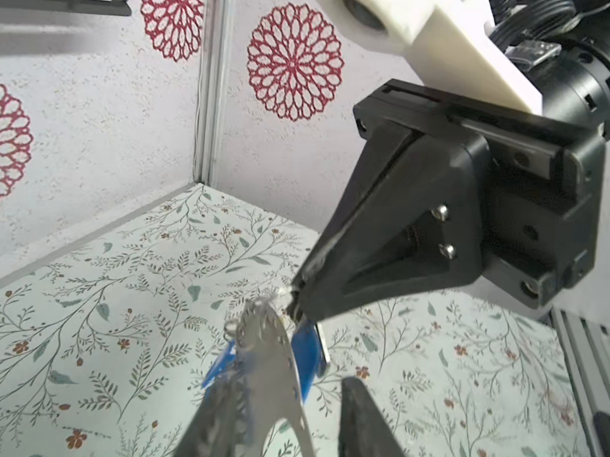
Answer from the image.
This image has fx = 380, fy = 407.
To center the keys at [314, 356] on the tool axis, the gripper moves 1.3 cm to the right and 4.5 cm down.
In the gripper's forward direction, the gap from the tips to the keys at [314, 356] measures 5.0 cm.
